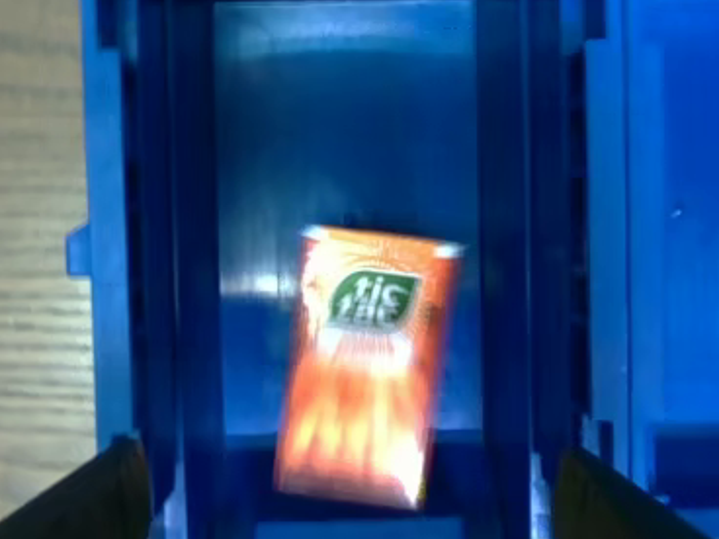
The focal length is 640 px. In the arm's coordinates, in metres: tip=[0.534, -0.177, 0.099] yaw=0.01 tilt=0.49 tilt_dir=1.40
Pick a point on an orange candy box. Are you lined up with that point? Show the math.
Orange candy box: at (366, 366)
Spot straight below the gripper: (330, 390)
Error right in the picture ≈ 0.009 m
Error up in the picture ≈ 0.007 m
Picture right, in the arm's axes = (cos(yaw), sin(yaw)) = (cos(0.01), sin(0.01)) = (1.000, 0.010)
Picture up, in the arm's axes = (-sin(yaw), cos(yaw)) = (-0.010, 1.000)
Move = error right · picture right + error up · picture up = 0.009 · (1.000, 0.010) + 0.007 · (-0.010, 1.000) = (0.009, 0.007) m
Goal = tip + move = (0.534, -0.177) + (0.009, 0.007) = (0.543, -0.170) m
Length of the move = √(0.009² + 0.007²) = 0.011 m
Lined up (within 0.02 m)? 0.011 < 0.02, so yes
